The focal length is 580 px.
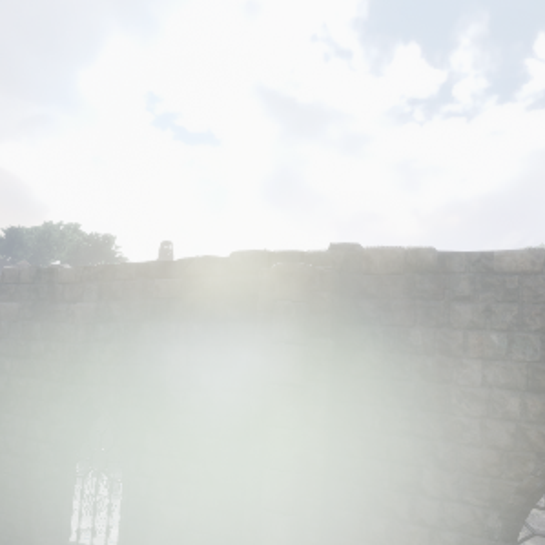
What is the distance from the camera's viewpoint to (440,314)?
355 inches

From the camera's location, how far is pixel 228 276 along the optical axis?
10.4 meters

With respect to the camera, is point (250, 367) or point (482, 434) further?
point (250, 367)

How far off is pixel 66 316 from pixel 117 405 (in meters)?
2.27

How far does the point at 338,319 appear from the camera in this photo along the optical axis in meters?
9.58

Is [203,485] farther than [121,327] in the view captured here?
No

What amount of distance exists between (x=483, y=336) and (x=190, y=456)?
5.34 metres

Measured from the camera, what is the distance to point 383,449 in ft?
29.4

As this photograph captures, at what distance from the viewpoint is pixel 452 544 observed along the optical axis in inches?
328

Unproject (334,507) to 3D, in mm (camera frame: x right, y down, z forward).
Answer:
(957, 3772, 9098)

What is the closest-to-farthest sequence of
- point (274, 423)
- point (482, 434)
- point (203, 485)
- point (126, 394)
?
point (482, 434)
point (274, 423)
point (203, 485)
point (126, 394)

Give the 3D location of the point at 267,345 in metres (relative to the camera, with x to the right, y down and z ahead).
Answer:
(-0.12, 1.26, 9.60)

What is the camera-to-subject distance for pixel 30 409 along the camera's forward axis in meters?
11.8

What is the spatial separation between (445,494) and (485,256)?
354cm

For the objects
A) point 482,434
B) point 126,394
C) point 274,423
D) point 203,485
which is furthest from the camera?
point 126,394

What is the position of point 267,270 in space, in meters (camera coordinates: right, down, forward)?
(-0.13, 0.03, 9.81)

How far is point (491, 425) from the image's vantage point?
333 inches

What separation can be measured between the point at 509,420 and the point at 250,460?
3964 millimetres

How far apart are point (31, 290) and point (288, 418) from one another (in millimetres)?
6659

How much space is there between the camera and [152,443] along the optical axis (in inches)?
415

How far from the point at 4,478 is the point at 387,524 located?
8.08 m

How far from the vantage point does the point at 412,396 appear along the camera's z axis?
895 centimetres

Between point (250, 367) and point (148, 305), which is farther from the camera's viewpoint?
point (148, 305)
